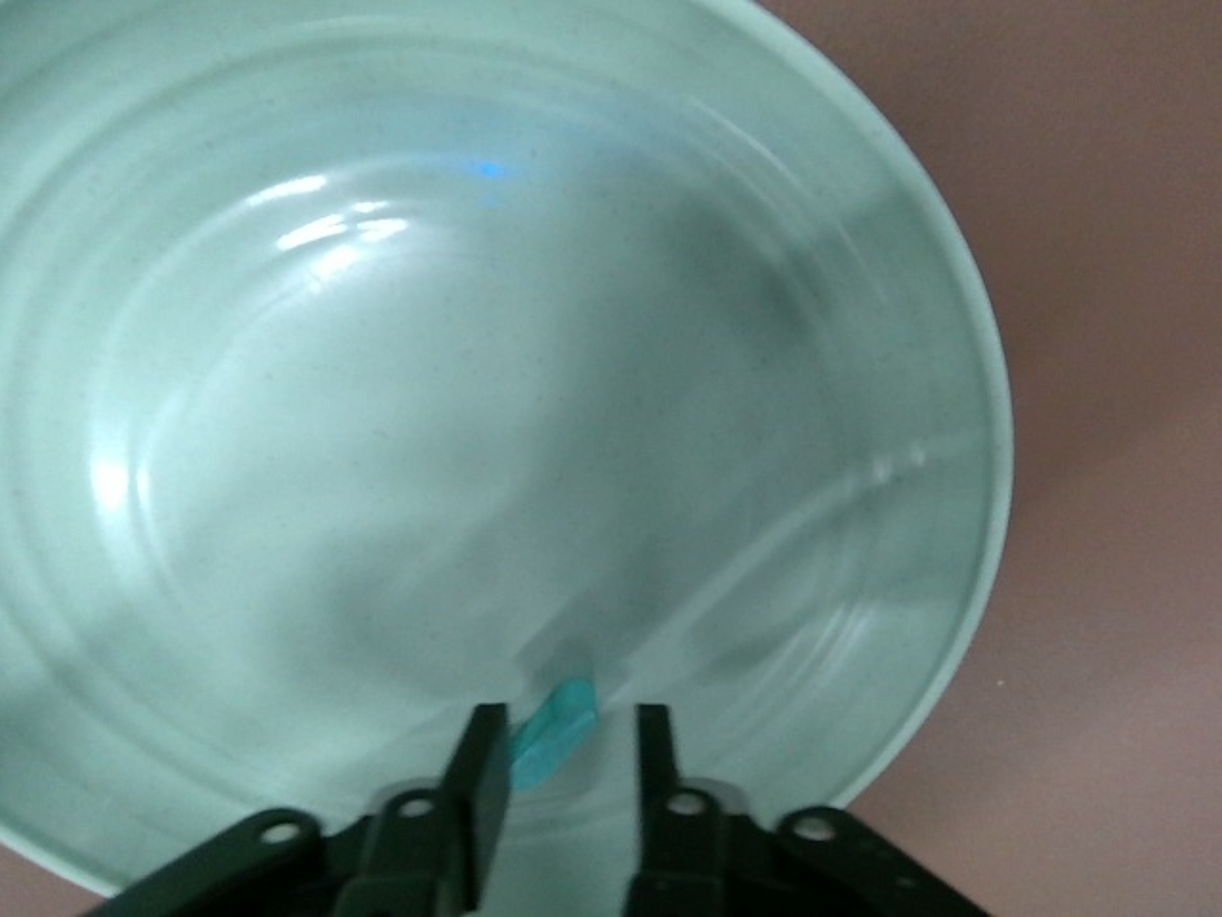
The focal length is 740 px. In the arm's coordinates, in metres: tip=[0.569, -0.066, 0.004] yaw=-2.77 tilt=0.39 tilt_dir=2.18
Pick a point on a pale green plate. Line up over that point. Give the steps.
Pale green plate: at (468, 352)
Where the gripper would land: (570, 746)
Error right in the image ~ -0.014 m
Error up in the image ~ 0.089 m
Image right, in the arm's axes = (cos(yaw), sin(yaw)) = (cos(-2.77), sin(-2.77)) = (-0.932, -0.363)
Image up, in the arm's axes = (-sin(yaw), cos(yaw)) = (0.363, -0.932)
Move = error right * image right + error up * image up = -0.014 * (-0.932, -0.363) + 0.089 * (0.363, -0.932) = (0.045, -0.078) m
Goal = tip + move = (0.569, -0.066) + (0.045, -0.078) = (0.614, -0.144) m
Distance to move = sqrt(0.045**2 + (-0.078)**2) = 0.090 m
Lined up before the move (within 0.02 m)? 0.090 >= 0.02, so no
